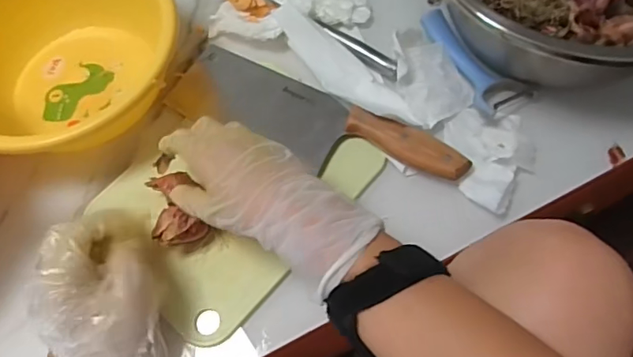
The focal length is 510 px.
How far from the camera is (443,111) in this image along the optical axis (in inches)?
18.50

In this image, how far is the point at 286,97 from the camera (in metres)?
0.492

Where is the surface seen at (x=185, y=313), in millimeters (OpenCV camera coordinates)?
(-108, 112, 422)

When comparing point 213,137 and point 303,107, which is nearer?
point 213,137

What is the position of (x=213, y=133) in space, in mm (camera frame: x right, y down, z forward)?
(-77, -33, 380)

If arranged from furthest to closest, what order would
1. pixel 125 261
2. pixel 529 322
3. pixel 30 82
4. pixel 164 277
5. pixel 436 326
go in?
pixel 30 82, pixel 164 277, pixel 125 261, pixel 529 322, pixel 436 326

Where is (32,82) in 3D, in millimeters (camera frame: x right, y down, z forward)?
(-295, -100, 529)

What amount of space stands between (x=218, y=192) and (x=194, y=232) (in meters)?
0.081

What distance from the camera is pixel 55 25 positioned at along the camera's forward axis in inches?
20.48

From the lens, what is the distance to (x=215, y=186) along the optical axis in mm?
357

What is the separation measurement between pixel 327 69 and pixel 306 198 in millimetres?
214

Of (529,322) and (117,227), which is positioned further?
(117,227)

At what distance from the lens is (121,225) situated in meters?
0.395

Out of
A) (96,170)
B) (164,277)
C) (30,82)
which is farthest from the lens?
(30,82)

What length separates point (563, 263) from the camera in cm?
30.6

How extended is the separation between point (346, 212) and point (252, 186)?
6.6 centimetres

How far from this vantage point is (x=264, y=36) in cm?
51.0

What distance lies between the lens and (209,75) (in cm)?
51.7

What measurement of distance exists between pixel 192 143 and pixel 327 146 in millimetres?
131

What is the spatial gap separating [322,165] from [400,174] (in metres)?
0.072

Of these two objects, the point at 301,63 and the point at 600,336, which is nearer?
the point at 600,336

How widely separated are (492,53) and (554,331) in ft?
0.892

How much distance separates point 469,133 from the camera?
468mm
